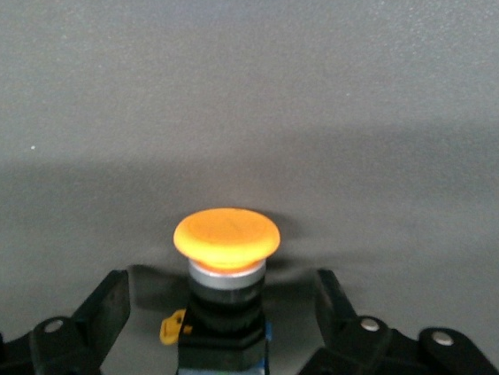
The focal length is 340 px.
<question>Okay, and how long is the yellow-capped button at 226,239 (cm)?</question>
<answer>~4.0 centimetres</answer>
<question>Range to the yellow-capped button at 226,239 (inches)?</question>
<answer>~4.9 inches</answer>
